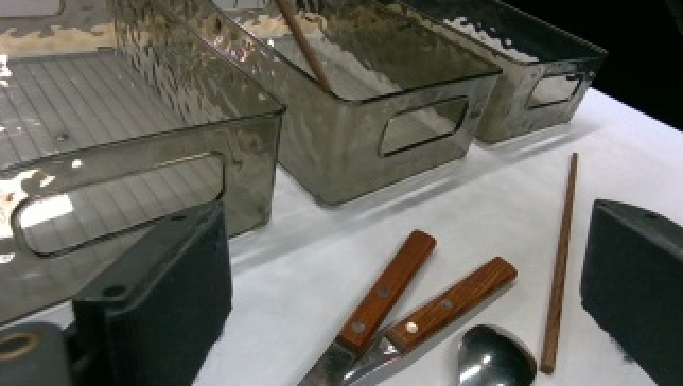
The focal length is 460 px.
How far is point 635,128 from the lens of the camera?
0.486 metres

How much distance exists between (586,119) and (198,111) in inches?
15.71

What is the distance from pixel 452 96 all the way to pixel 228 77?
0.468ft

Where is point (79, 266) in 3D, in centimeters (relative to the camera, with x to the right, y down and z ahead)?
(-11.2, 3.1, 20.3)

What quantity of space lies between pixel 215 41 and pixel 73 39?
14.0 centimetres

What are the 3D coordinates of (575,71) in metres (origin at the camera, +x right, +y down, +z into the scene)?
(0.210, -0.110, 0.399)

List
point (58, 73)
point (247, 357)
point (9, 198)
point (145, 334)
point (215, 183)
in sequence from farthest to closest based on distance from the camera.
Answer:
1. point (58, 73)
2. point (215, 183)
3. point (247, 357)
4. point (9, 198)
5. point (145, 334)

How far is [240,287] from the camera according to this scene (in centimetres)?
23.4

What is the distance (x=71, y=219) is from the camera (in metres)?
0.246

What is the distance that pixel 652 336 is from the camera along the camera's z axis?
7.8cm

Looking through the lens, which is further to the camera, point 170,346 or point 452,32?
point 452,32

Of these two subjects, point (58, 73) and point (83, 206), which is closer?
point (83, 206)

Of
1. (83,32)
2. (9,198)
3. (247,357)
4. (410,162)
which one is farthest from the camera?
(83,32)

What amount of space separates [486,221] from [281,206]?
139 mm

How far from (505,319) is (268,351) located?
12.7cm

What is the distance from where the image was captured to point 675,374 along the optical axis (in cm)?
7.3

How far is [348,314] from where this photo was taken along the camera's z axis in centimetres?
23.1

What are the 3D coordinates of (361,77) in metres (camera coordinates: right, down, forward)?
(0.021, -0.114, 0.456)

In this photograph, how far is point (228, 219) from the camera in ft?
0.814

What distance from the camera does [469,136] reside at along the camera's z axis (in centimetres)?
35.5

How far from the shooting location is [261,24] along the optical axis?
1.596ft

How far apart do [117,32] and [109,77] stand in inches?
1.92
